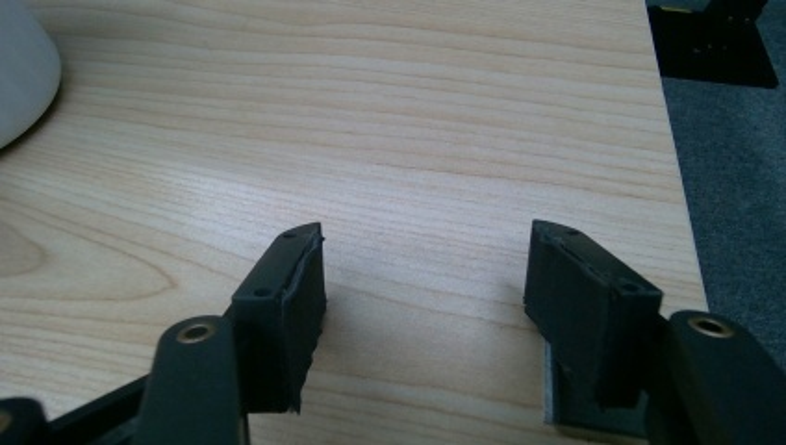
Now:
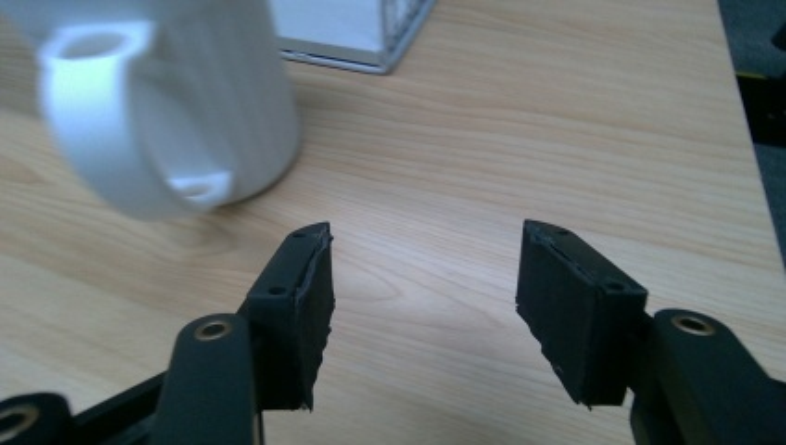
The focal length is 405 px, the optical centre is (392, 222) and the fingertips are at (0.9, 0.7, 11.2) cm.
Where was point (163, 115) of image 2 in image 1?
out of view
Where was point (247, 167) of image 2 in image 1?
out of view
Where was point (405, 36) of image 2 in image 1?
out of view
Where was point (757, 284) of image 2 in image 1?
[653, 223]
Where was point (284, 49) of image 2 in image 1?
out of view
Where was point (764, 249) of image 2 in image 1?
[664, 176]
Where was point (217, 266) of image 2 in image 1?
out of view
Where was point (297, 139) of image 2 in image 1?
[57, 81]
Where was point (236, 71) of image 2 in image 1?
out of view
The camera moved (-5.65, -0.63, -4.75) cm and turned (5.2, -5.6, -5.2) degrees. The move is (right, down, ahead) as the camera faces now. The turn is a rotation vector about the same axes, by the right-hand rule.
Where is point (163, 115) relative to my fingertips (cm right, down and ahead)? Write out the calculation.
Same point in image 1: out of view, so can't triangulate
Depth ≈ 15.1 cm
Right of the camera = (x - centre x) * depth / focal length = (163 - 392) * 15.1 / 405 = -8.5 cm
Down from the camera = (y - centre y) * depth / focal length = (115 - 222) * 15.1 / 405 = -4.0 cm
Offset = (right, down, depth) - fingertips = (-8.5, -4.0, 15.1) - (0.9, 0.7, 11.2) = (-9.4, -4.7, 3.9) cm
Would closing now pinch that exact spot? no
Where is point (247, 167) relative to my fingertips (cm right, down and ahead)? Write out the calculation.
Same point in image 1: out of view, so can't triangulate
Depth ≈ 18.5 cm
Right of the camera = (x - centre x) * depth / focal length = (247 - 392) * 18.5 / 405 = -6.6 cm
Down from the camera = (y - centre y) * depth / focal length = (167 - 222) * 18.5 / 405 = -2.5 cm
Offset = (right, down, depth) - fingertips = (-6.6, -2.5, 18.5) - (0.9, 0.7, 11.2) = (-7.5, -3.2, 7.3) cm
Would closing now pinch that exact spot? no
